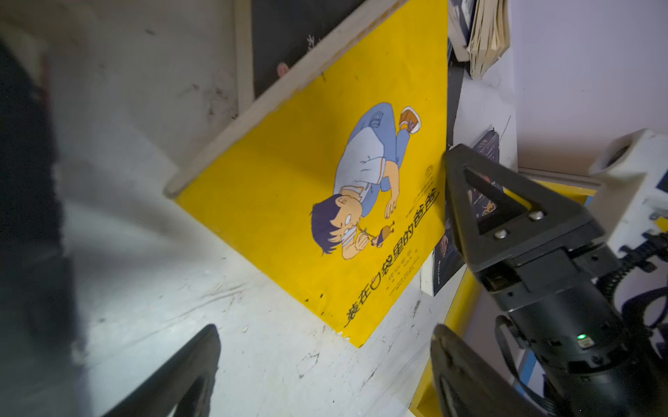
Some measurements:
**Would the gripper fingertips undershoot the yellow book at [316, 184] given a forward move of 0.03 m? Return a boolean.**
True

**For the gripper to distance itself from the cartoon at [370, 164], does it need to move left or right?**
Left

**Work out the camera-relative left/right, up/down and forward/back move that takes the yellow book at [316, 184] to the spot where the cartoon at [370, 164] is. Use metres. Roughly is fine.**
Right 0.03 m, then up 0.01 m, then forward 0.02 m

